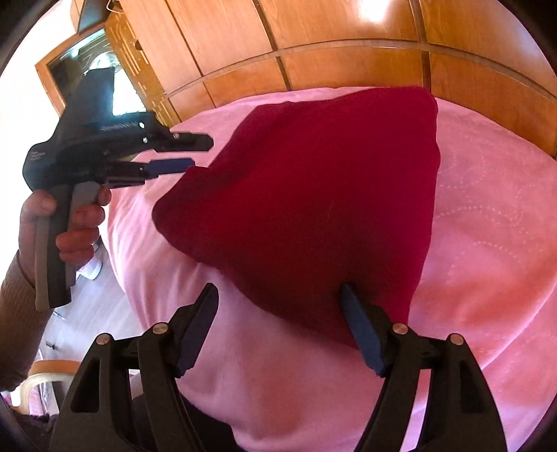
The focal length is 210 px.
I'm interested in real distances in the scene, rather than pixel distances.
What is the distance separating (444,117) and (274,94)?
0.473m

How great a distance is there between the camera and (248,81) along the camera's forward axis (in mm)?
592

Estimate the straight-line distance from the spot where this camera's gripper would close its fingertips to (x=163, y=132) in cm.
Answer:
15.8

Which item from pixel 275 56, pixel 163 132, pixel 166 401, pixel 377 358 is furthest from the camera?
pixel 275 56

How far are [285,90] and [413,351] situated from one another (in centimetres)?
69.7

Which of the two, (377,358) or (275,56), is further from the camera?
(275,56)

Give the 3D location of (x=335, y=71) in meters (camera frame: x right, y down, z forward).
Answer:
(0.144, -0.413, 0.418)

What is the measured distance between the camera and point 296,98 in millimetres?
483

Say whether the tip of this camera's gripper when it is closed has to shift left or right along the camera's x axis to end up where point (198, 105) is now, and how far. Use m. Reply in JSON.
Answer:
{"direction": "left", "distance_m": 0.367}

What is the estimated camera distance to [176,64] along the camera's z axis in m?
0.641

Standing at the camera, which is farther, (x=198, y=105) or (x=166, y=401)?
(x=198, y=105)

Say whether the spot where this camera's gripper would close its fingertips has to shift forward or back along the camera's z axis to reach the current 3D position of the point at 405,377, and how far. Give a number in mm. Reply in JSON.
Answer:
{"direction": "back", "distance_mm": 79}

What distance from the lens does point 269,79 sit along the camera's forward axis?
0.551 metres

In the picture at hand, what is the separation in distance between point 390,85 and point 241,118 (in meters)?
0.401

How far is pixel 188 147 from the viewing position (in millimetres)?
174

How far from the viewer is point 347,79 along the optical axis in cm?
42.2

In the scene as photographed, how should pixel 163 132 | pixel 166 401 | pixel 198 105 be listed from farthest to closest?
1. pixel 198 105
2. pixel 163 132
3. pixel 166 401

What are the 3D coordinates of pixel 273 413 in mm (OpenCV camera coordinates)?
(-4, 142, 127)

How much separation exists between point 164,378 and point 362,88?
0.580 metres

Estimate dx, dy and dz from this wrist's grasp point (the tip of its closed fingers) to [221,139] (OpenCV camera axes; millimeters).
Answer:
(-144, -275, 369)

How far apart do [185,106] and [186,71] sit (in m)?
0.226

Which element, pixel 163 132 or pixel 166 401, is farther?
pixel 163 132

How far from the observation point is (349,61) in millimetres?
371

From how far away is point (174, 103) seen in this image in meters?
0.894

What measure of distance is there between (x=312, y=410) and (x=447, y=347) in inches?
4.49

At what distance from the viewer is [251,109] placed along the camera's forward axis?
551 millimetres

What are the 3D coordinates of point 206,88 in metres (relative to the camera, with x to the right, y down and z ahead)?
(-0.296, -0.600, 0.710)
